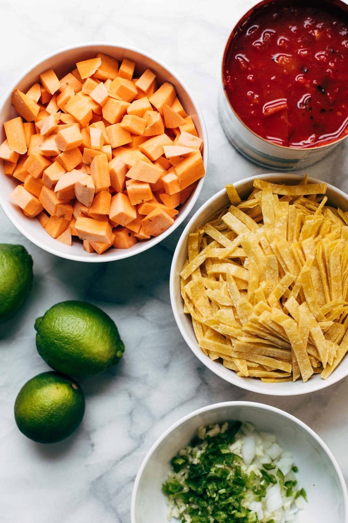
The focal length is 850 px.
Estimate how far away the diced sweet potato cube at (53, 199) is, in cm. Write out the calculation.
Edges: (42, 186), (68, 203)
Actual size: about 2.2 cm
Apparent size = sqrt((68 - 42)^2 + (203 - 186)^2) = 31 px
Distance = focal length * actual size / apparent size = 850 * 2.2 / 31 = 60.3 cm
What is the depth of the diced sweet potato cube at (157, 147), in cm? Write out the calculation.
Edges: (144, 155), (168, 136)
Actual size: about 2.1 cm
Apparent size = sqrt((168 - 144)^2 + (155 - 136)^2) = 31 px
Distance = focal length * actual size / apparent size = 850 * 2.1 / 31 = 57.6 cm
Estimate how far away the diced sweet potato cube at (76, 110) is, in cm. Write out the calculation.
Edges: (69, 99), (91, 119)
Actual size: about 2.1 cm
Apparent size = sqrt((91 - 69)^2 + (119 - 99)^2) = 30 px
Distance = focal length * actual size / apparent size = 850 * 2.1 / 30 = 59.5 cm
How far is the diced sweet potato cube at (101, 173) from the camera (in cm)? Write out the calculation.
Edges: (97, 154), (102, 190)
Actual size: about 2.5 cm
Apparent size = sqrt((102 - 97)^2 + (190 - 154)^2) = 36 px
Distance = focal length * actual size / apparent size = 850 * 2.5 / 36 = 59.0 cm
